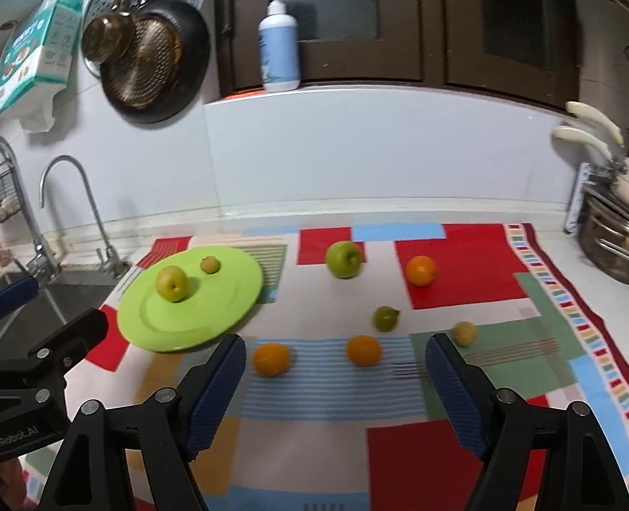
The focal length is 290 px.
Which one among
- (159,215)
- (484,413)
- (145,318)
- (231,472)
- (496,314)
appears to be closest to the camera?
(484,413)

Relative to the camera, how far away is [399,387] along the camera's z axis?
0.810 feet

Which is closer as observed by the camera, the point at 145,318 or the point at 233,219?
the point at 145,318

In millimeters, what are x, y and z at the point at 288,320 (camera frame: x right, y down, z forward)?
(-31, 77, 337)

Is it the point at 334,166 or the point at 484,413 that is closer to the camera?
the point at 484,413

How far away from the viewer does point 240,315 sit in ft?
1.07

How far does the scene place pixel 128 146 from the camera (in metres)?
0.44

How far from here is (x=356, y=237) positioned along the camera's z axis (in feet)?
1.52

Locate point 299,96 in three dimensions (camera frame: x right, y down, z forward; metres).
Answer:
(-0.027, -0.244, 0.398)

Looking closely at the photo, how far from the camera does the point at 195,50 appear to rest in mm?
333

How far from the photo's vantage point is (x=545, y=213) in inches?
17.77

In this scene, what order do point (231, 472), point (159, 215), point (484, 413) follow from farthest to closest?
point (159, 215), point (231, 472), point (484, 413)

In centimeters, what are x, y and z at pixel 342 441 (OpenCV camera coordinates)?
(2.1, 15.6, 20.7)

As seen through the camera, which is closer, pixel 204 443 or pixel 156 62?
pixel 204 443

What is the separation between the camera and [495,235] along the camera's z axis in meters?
0.44

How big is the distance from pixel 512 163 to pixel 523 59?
0.23 metres

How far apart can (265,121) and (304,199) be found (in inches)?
5.90

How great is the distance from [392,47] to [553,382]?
0.55 meters

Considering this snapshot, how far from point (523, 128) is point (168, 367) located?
65.2 centimetres

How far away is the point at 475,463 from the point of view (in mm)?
165

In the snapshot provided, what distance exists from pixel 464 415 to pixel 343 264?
1.023ft

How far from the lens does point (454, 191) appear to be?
0.47m

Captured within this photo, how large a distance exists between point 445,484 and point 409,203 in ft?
1.40
